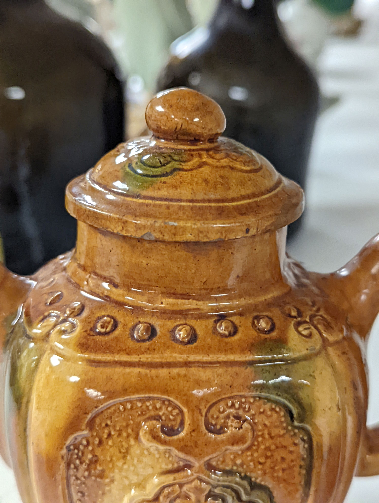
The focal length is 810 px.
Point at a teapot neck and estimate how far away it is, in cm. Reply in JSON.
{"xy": [179, 270], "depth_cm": 22.5}
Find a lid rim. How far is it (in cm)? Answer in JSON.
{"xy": [187, 223], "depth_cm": 21.7}
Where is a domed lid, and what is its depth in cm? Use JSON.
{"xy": [185, 180], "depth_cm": 22.3}
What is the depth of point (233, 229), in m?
0.22
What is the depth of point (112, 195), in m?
0.23
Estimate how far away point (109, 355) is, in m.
0.22
